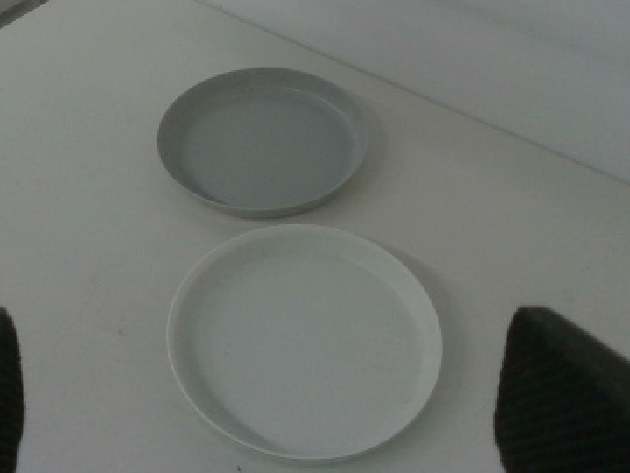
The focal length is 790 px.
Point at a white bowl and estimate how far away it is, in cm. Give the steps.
Pixel: (305, 342)
Endpoints: (177, 294), (432, 392)
Apparent size = √((432 - 177)² + (392 - 294)²) = 273 px
Actual size ≈ 18.5 cm
Distance from the camera = focal length · actual size / apparent size = 790 · 18.5 / 273 = 53.5 cm
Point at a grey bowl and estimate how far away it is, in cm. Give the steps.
Pixel: (263, 141)
Endpoints: (158, 142), (368, 142)
Apparent size = 368 - 158 = 210 px
Actual size ≈ 18.6 cm
Distance from the camera = focal length · actual size / apparent size = 790 · 18.6 / 210 = 70.0 cm
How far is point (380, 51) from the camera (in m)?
0.75
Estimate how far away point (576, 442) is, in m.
0.10
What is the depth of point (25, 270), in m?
0.62
